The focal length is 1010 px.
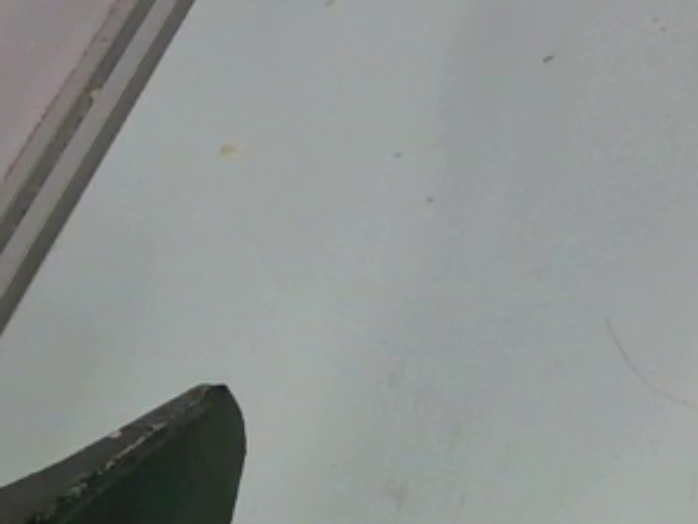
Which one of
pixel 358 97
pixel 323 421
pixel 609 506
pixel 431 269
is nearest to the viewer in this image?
pixel 609 506

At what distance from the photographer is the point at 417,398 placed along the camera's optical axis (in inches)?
15.40

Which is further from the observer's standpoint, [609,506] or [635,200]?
[635,200]

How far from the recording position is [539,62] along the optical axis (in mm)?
465

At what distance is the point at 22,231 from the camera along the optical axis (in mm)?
476

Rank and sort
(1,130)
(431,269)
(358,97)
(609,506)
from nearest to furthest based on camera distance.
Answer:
1. (609,506)
2. (431,269)
3. (358,97)
4. (1,130)

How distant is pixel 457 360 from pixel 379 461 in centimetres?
5.0

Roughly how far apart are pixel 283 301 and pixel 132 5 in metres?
0.209

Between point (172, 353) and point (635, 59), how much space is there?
243 millimetres

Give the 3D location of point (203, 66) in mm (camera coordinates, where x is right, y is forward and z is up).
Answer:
(-64, 486, 89)

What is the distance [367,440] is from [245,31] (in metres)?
0.213

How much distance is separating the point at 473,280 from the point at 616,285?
2.32 inches

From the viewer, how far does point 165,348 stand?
416mm

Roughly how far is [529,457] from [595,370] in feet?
0.146

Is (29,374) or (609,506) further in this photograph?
(29,374)

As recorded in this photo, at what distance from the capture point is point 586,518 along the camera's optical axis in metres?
0.359

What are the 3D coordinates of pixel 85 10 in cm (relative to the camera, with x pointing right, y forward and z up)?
(-12.8, 54.1, 12.6)

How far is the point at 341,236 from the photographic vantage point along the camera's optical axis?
432 millimetres

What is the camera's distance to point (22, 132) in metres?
0.518

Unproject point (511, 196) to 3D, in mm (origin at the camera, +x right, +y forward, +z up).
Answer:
(71, 431, 28)

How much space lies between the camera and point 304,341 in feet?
1.343

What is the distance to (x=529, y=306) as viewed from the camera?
40.4cm

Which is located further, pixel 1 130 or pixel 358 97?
pixel 1 130
